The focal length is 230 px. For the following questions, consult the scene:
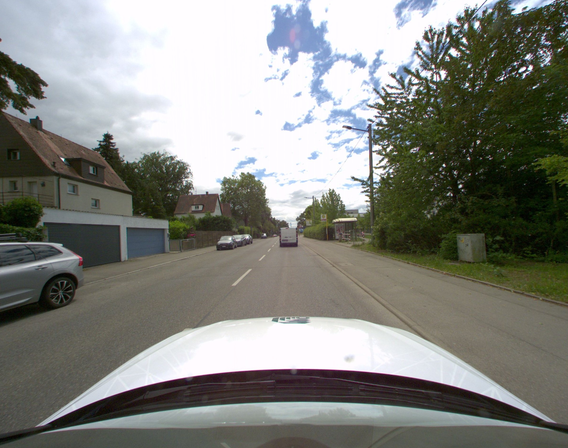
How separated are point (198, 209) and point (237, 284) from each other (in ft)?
171

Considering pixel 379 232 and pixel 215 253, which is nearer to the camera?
pixel 379 232

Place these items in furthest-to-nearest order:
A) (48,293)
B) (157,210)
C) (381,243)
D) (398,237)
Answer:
1. (157,210)
2. (381,243)
3. (398,237)
4. (48,293)

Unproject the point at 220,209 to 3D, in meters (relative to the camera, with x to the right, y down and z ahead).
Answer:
(-16.71, -3.70, 61.48)

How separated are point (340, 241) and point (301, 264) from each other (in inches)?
602

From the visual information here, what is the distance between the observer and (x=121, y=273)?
1070 cm

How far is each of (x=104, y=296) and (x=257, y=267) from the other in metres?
5.18

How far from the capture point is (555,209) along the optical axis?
8387 mm

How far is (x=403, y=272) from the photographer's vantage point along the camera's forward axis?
7.59 m

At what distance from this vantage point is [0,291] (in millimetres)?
4487

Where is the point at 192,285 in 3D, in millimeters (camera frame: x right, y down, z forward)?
(-2723, 1827, 6854)

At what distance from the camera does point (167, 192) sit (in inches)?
2597

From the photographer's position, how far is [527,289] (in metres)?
4.83

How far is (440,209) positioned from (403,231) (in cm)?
227

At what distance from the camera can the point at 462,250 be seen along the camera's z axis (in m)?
8.80

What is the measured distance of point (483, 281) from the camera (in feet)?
18.8

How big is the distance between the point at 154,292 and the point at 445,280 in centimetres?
805

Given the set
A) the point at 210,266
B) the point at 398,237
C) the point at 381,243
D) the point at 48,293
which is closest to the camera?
the point at 48,293

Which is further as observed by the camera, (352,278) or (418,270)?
(418,270)

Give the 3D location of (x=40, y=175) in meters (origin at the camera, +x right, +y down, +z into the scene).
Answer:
(-19.05, -3.76, 18.50)

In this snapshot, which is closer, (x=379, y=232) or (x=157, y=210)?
(x=379, y=232)

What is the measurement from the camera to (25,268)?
16.3 ft

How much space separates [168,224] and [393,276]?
66.6ft
